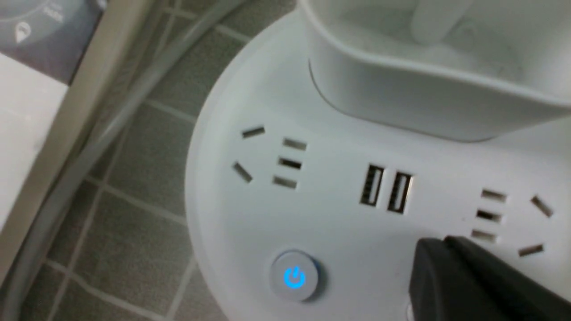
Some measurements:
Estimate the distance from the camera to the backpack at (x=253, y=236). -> I can't tell, because I don't see any backpack.
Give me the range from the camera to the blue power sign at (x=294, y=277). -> The photo places the blue power sign at (x=294, y=277) at a depth of 5.3 inches.
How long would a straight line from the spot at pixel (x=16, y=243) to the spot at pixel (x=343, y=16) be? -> The distance separating the spot at pixel (x=16, y=243) and the spot at pixel (x=343, y=16) is roughly 5.6 inches.
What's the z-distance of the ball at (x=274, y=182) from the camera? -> The camera can't see the ball from here.
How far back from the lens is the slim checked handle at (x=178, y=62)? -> I can't tell, because I don't see any slim checked handle.
